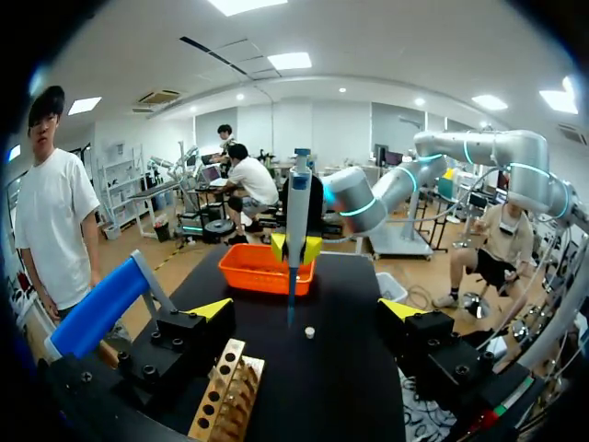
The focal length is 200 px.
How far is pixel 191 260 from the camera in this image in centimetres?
208.5

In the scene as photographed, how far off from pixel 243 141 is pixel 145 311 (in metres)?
5.076

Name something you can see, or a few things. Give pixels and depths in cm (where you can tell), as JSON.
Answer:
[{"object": "pipette", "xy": [299, 222], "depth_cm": 22.1}, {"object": "orange tray", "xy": [262, 271]}, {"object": "rack", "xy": [225, 401]}]

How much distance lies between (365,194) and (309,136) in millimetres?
4896

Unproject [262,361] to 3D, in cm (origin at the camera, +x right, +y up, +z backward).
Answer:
(-8.9, -28.8, -35.2)

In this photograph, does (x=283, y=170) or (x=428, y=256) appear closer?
(x=428, y=256)

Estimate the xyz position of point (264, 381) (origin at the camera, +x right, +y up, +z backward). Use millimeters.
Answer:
(-83, -321, -317)

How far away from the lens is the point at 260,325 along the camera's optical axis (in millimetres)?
466

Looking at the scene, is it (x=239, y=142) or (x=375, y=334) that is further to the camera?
(x=239, y=142)

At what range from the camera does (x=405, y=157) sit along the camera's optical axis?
4.566 m

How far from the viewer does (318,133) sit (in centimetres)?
468.3

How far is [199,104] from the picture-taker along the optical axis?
140.65 inches

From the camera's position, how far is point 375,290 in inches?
23.17

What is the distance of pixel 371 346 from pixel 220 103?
18.365 feet

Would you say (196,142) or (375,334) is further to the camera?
(196,142)

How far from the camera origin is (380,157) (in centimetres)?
457.0

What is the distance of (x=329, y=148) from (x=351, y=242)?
326.4 centimetres

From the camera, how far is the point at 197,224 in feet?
8.279
